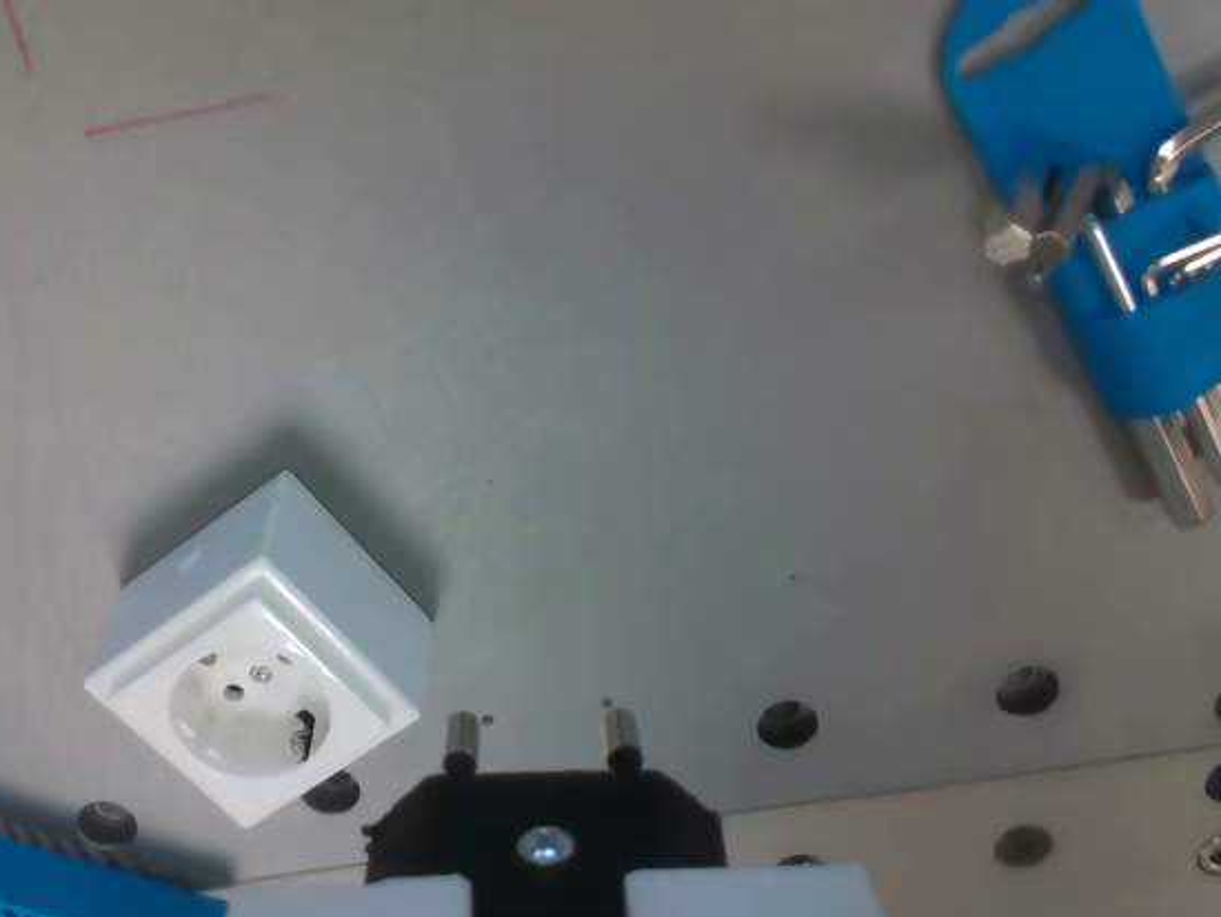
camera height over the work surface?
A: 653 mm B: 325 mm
B
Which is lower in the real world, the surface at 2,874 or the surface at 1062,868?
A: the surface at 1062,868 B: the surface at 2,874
A
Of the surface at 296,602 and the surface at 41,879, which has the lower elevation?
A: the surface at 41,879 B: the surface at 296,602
A
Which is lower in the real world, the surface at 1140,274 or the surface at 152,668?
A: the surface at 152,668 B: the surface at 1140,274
B
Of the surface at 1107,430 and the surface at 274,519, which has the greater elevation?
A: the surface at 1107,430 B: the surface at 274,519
B
